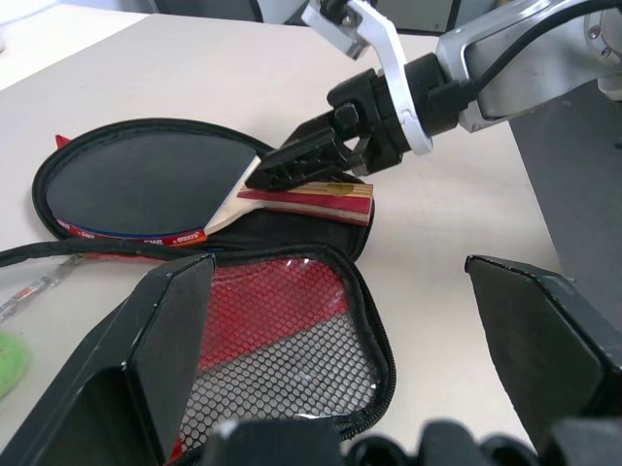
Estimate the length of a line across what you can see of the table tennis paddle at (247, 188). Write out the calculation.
Actual span ~ 24.5 cm
Endpoints: (48, 188), (372, 188)
Span in pixels = 372 - 48 = 324 px
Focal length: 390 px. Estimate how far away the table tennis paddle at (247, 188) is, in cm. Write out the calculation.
Depth = focal length * actual span / span in pixels = 390 * 24.5 / 324 = 29.5 cm
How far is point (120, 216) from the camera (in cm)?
27.0
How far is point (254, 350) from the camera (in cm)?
20.5
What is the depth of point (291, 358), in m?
0.202
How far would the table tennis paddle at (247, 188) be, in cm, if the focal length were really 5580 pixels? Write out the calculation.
Depth = focal length * actual span / span in pixels = 5580 * 24.5 / 324 = 421.9 cm
